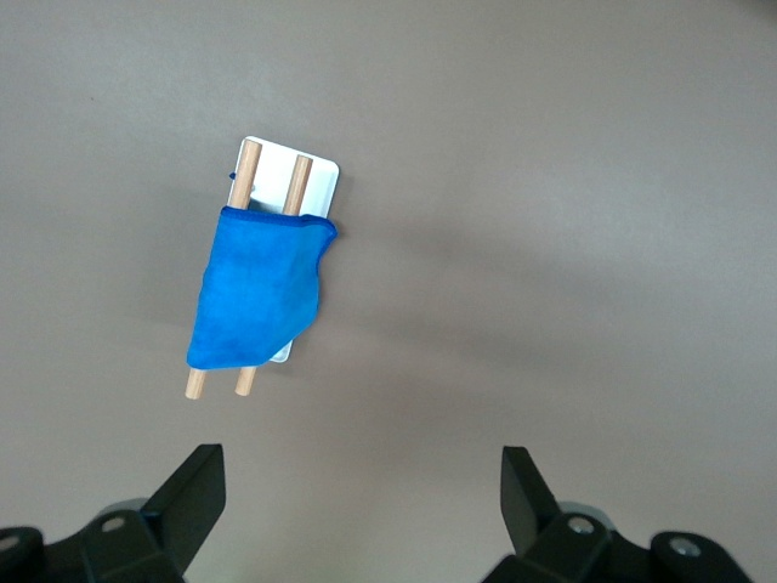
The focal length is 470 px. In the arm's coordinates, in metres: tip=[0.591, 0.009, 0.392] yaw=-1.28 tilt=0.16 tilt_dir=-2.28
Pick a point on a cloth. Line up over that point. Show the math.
Cloth: pixel (260, 279)
Spot straight below the gripper: (353, 275)
Gap right in the picture ≈ -0.084 m
Gap up in the picture ≈ 0.021 m
Picture right, in the arm's axes = (cos(yaw), sin(yaw)) = (cos(-1.28), sin(-1.28)) = (0.287, -0.958)
Picture up, in the arm's axes = (-sin(yaw), cos(yaw)) = (0.958, 0.287)
Move = gap right × picture right + gap up × picture up = -0.084 × (0.287, -0.958) + 0.021 × (0.958, 0.287) = (-0.004, 0.086) m
Target = tip + move = (0.591, 0.009) + (-0.004, 0.086) = (0.587, 0.095) m
Length of the move = √((-0.004)² + 0.086²) = 0.086 m
Lined up before moving (within 0.02 m)? 0.086 ≥ 0.02, so no
